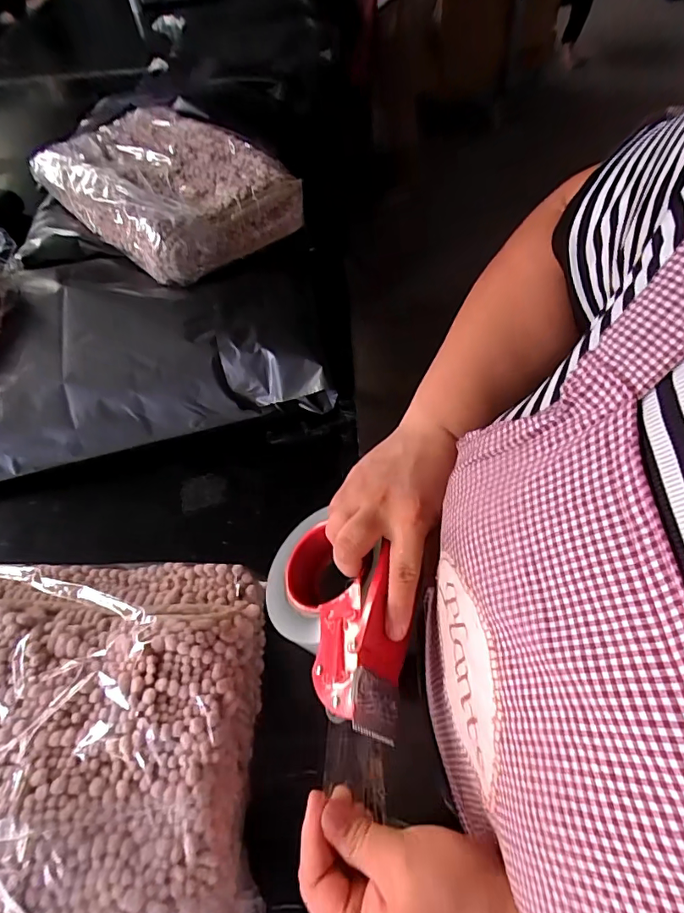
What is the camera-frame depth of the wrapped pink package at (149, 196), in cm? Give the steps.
Edges: (30, 163), (302, 224)
Actual span across the line of sight: about 41.7 cm
Span in the image = sqrt((302 - 30)^2 + (224 - 163)^2) = 279 px
Focal length: about 480 px
Depth = focal length * actual span / span in the image = 480 * 41.7 / 279 = 71.7 cm
